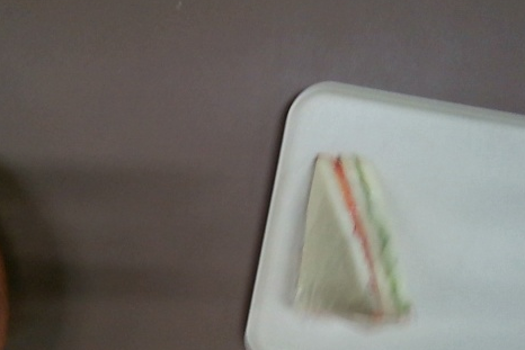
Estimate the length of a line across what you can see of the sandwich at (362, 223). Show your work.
Real size ≈ 14.6 cm
Endpoints: (350, 318), (370, 164)
Size in the image = √((370 − 350)² + (318 − 164)²) = 155 px
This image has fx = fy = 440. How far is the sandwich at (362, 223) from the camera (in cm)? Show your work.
Distance = focal length × real size / size in the image = 440 × 14.6 / 155 = 41.4 cm
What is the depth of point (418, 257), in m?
0.413
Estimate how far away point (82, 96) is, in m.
0.384
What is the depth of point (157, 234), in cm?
40.8
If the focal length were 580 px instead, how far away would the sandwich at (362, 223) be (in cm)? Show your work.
Distance = focal length × real size / size in the image = 580 × 14.6 / 155 = 54.6 cm
